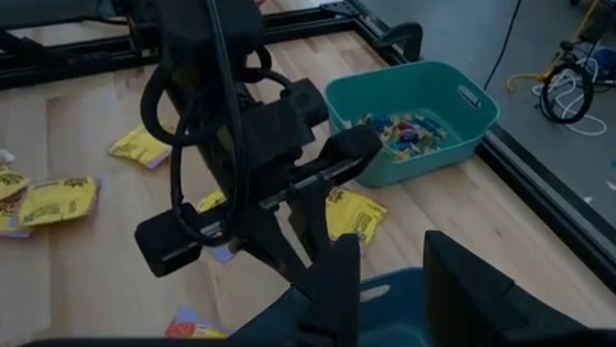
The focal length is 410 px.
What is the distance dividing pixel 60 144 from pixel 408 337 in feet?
1.607

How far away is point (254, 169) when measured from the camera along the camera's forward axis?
0.841 feet

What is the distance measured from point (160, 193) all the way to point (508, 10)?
305.3 cm

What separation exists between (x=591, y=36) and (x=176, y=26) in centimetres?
294.4

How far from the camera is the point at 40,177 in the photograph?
20.43 inches

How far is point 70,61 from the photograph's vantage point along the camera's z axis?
2.151ft

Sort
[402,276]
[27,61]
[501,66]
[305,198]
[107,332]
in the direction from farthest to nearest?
1. [501,66]
2. [27,61]
3. [107,332]
4. [402,276]
5. [305,198]

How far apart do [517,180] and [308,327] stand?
20.64 inches

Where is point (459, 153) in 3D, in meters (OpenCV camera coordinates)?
(0.196, -0.025, 0.522)

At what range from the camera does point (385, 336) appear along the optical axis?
0.382 metres

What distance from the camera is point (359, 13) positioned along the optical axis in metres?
0.814

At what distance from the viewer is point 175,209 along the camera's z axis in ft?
0.869

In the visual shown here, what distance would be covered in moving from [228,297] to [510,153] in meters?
0.400

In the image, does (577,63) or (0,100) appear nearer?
(0,100)

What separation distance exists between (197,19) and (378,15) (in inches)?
105.72

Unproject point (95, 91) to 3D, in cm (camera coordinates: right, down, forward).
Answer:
(-31.6, -12.2, 64.3)

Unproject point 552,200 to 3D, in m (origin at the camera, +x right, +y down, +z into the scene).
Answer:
(0.298, 0.034, 0.480)

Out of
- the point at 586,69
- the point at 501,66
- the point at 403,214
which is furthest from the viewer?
the point at 501,66

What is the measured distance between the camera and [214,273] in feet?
1.412

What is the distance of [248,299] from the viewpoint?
41.1 centimetres

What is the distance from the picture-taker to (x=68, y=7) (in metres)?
0.942

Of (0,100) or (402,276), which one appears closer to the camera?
(402,276)

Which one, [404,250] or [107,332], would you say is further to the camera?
[404,250]
